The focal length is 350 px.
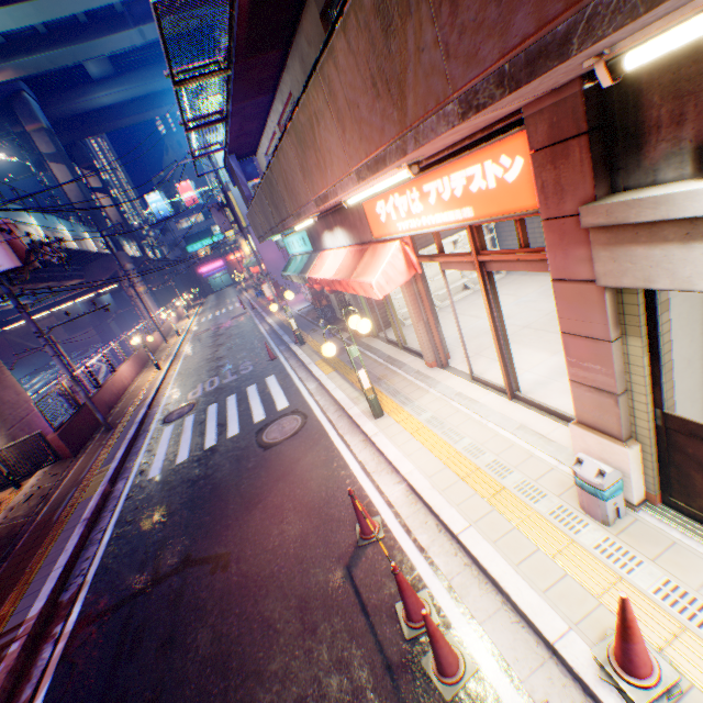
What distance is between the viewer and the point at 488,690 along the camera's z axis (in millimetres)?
3131

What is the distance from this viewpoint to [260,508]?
21.3 ft

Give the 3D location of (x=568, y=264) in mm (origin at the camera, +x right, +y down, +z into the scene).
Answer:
(1994, -803, 3230)

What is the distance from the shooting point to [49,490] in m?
10.1

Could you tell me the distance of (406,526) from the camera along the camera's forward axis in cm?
496

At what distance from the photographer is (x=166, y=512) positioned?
7480mm

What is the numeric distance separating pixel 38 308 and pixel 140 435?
36528 millimetres

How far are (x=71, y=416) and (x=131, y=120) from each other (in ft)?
160

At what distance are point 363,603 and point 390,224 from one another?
5.57 metres

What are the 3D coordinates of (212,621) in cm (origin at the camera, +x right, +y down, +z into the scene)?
(-188, 365, 476)

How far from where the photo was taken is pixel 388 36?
2648 millimetres

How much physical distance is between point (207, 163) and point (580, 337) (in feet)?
114

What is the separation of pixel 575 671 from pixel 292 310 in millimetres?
20322

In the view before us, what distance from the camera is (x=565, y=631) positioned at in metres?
3.13

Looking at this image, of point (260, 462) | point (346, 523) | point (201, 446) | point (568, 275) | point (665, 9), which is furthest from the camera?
point (201, 446)

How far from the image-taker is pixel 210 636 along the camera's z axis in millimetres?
4566

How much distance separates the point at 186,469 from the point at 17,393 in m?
9.56

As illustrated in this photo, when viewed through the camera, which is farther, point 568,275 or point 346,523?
point 346,523

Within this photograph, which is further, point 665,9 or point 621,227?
point 621,227

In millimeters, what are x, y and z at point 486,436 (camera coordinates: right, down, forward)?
(2177, 1377, 5688)

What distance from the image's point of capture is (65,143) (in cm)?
4384

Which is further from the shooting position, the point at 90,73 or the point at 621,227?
the point at 90,73

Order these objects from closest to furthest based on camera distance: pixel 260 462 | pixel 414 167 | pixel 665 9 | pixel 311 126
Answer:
pixel 665 9
pixel 414 167
pixel 311 126
pixel 260 462
